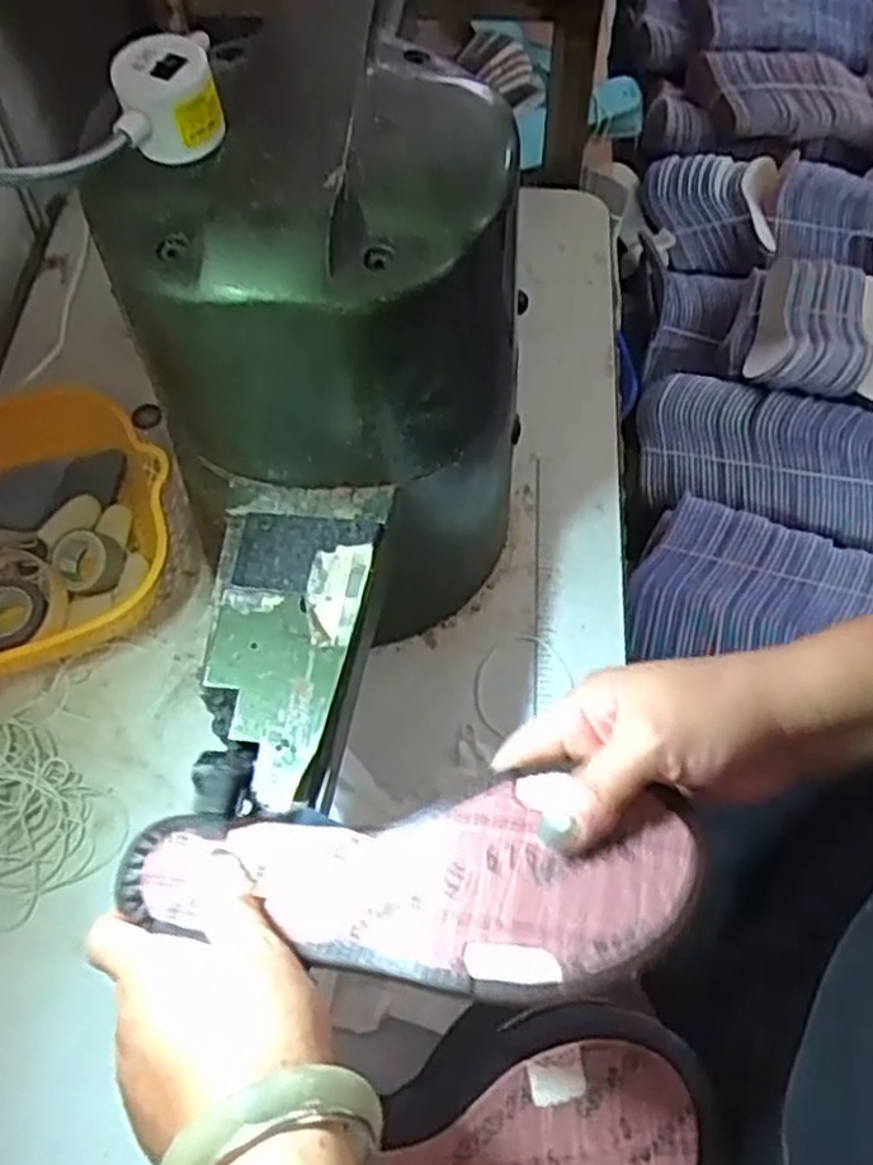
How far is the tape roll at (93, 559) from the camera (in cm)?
64.2
